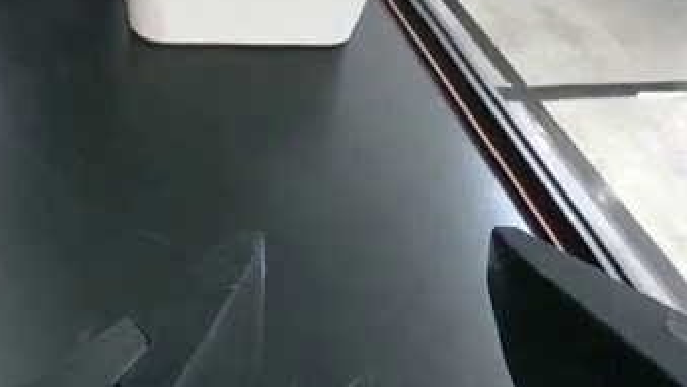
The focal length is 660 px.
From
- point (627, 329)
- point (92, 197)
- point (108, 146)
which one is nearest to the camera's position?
point (627, 329)

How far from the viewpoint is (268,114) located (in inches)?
18.06

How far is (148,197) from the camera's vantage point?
382mm

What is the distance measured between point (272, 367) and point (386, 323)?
2.77 inches

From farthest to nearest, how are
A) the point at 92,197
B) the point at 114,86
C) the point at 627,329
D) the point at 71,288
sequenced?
the point at 114,86 > the point at 92,197 > the point at 71,288 > the point at 627,329

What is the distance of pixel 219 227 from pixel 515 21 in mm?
2316

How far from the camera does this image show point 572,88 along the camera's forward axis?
2246 mm

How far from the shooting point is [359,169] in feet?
1.460

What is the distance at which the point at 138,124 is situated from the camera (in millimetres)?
420

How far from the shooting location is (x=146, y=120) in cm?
42.4

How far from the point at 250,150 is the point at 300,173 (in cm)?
3.6

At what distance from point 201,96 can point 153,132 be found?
0.166ft

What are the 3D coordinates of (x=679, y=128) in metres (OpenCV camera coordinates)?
(1.129, -0.221, 2.232)

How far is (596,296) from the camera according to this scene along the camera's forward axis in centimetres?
8.1

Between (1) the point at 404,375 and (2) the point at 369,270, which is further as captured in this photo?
(2) the point at 369,270

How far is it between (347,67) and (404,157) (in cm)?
10.1

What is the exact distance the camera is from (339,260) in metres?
0.387

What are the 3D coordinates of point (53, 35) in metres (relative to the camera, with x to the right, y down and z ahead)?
(-0.206, -0.112, 0.457)

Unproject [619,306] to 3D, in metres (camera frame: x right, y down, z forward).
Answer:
(0.032, 0.013, 0.078)

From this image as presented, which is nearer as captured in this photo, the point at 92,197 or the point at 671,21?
the point at 92,197

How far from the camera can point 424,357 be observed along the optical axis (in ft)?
1.176

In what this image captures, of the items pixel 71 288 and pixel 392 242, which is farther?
pixel 392 242

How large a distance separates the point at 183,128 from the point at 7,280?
148mm
